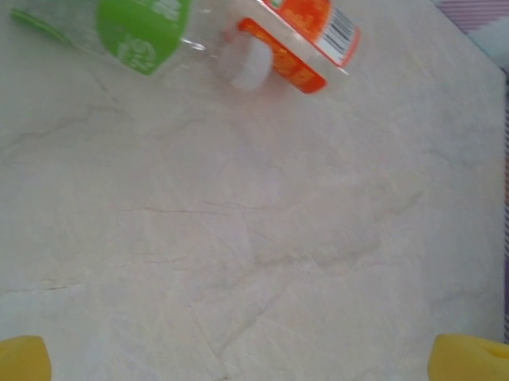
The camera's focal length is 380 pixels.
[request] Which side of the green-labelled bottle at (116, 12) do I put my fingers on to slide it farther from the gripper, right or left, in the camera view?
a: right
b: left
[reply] a: right
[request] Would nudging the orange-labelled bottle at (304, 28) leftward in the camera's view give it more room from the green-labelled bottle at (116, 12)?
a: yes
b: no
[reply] b: no
